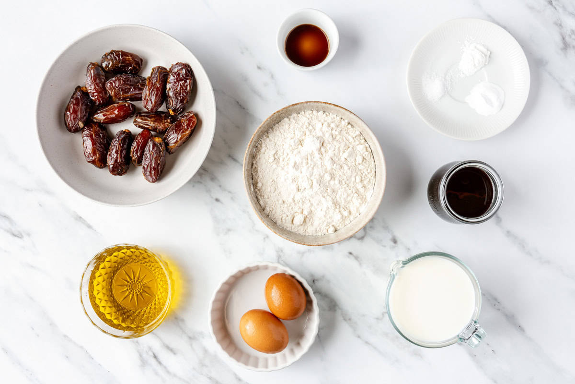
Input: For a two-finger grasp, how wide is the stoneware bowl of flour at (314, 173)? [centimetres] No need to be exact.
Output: 15 cm
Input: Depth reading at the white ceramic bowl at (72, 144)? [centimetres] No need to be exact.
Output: 55 cm
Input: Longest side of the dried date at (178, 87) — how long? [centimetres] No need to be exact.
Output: 5 cm
